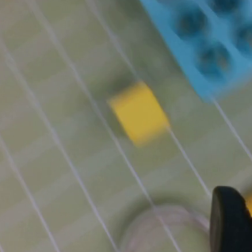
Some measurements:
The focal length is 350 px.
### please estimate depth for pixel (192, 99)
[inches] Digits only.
12.7

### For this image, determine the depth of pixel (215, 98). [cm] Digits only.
31.9

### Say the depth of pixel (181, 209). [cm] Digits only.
29.7

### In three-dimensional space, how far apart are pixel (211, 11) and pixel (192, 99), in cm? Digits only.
8.1

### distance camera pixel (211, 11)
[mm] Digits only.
277

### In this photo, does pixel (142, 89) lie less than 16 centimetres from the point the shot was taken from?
Nope

